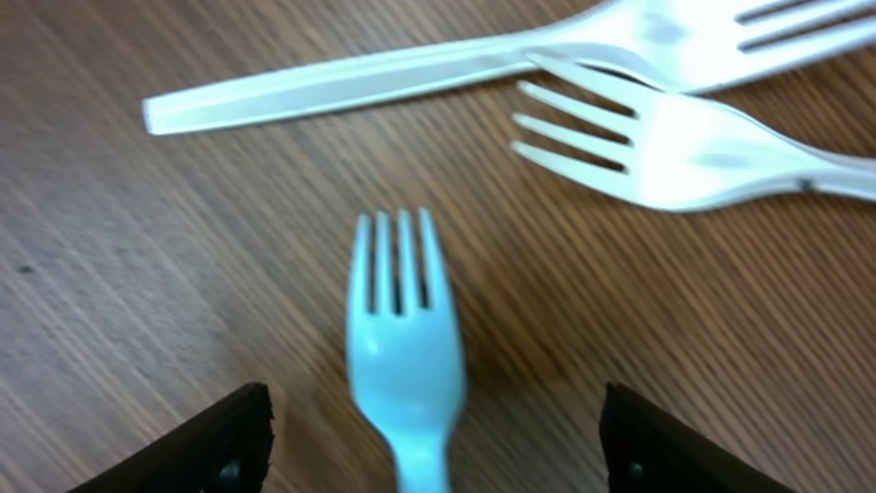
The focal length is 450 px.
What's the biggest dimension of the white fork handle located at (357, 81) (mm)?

93 mm.

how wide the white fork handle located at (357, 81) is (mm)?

11 mm.

